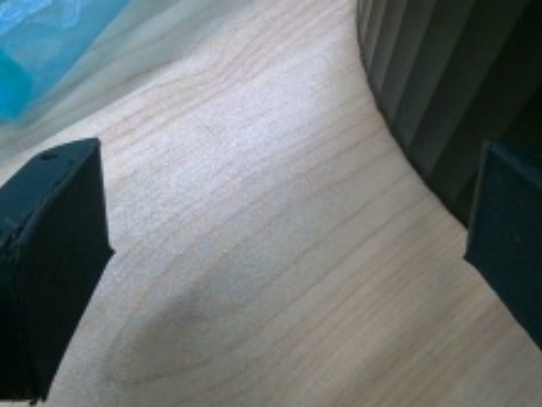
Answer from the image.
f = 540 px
pixel (338, 373) z-depth (millimeters) = 121
measured depth of pixel (306, 265) (millimeters) = 131
camera-to-pixel (45, 161) distance (millimeters) = 90
greater camera distance (pixel (407, 334), pixel (528, 35)) = pixel (407, 334)
